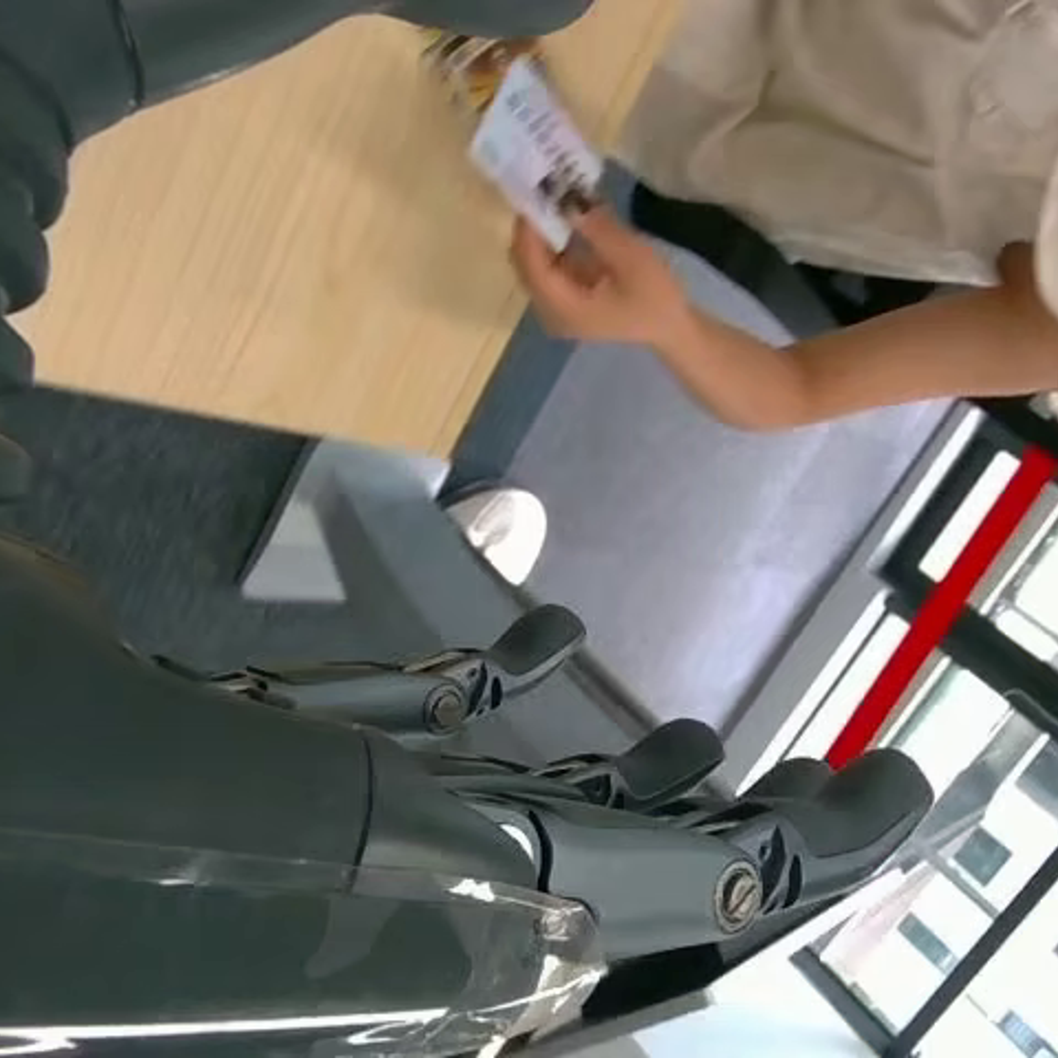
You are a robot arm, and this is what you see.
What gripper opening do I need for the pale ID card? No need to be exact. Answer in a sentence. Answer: For the pale ID card, the width is 6 centimetres.
